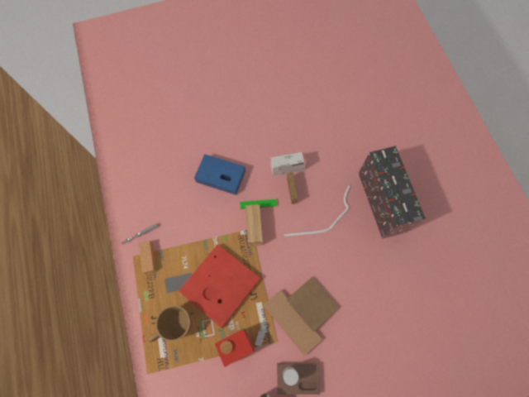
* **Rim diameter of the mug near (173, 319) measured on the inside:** 6.6 cm
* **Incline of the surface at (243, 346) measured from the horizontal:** 0°
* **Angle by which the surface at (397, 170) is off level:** 0°
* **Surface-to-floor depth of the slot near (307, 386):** 0.9 cm
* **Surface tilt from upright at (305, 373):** 90°
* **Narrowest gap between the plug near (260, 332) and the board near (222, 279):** 6.4 cm
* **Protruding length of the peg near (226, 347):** 0.8 cm
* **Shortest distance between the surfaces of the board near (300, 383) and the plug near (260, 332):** 4.8 cm
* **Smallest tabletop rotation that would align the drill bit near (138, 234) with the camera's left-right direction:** 29°
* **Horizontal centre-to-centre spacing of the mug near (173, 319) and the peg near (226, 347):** 12.5 cm
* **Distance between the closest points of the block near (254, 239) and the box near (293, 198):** 8.0 cm
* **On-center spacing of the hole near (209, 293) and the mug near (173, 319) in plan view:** 9.3 cm
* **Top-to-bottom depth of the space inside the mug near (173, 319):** 5.4 cm
